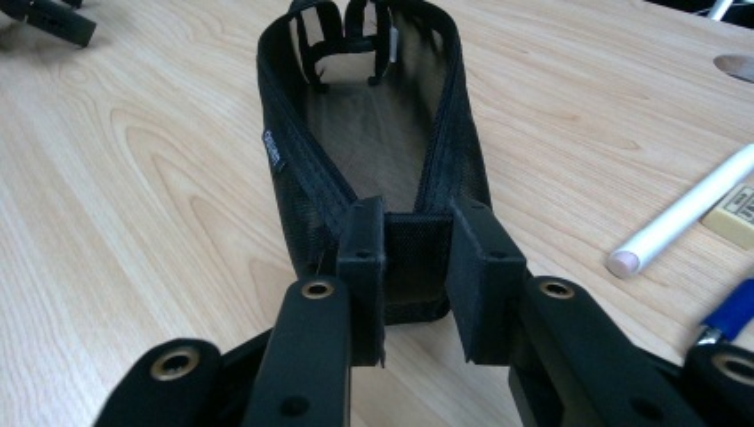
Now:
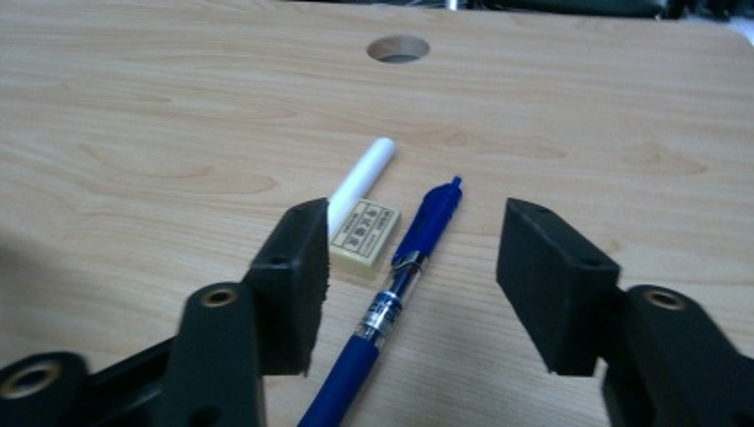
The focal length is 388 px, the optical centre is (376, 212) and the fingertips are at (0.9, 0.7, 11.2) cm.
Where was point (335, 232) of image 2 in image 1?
[723, 201]
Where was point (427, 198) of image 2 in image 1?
out of view
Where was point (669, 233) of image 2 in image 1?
out of view
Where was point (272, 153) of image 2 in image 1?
[632, 123]
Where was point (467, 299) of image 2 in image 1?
out of view
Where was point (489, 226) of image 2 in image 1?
out of view
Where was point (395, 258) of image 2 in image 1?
out of view
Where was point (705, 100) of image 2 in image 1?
out of view
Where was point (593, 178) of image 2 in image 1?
out of view
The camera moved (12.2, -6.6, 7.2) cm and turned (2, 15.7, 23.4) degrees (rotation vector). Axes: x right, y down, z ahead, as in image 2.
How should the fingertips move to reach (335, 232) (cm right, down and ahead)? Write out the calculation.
Same point in image 1: (723, 201)
Lens distortion: small
With the camera's turn undone = (723, 201) rotated by (-2, -15.7, -23.4) degrees = (544, 120)
Shift in x = 544 − 335 = 209 px
Pixels from centre = 544 − 376 = 168 px
Depth = (focal length × move right − pixels from centre × move ahead) / shift = (388 × 12.2 − 168 × 7.2) / 209 = (4733.6 − 1209.6) / 209 = 3524 / 209 = 16.9 cm
Right of the camera = (x − centre x) × depth / focal length = (335 − 376) × 16.9 / 388 = -1.8 cm
Down from the camera = (y − centre y) × depth / focal length = (232 − 212) × 16.9 / 388 = 0.9 cm
Offset = (right, down, depth) − fingertips = (-1.8, 0.9, 16.9) − (0.9, 0.7, 11.2) = (-2.7, 0.2, 5.7) cm
Between the fingers? no
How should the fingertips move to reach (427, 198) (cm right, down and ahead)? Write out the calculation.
Same point in image 1: out of view, so can't triangulate
Estimated depth ≈ 18.1 cm
Right of the camera = (x − centre x) × depth / focal length = (427 − 376) × 18.1 / 388 = 2.4 cm
Down from the camera = (y − centre y) × depth / focal length = (198 − 212) × 18.1 / 388 = -0.7 cm
Offset = (right, down, depth) − fingertips = (2.4, -0.7, 18.1) − (0.9, 0.7, 11.2) = (1.5, -1.4, 6.9) cm
Between the fingers? no
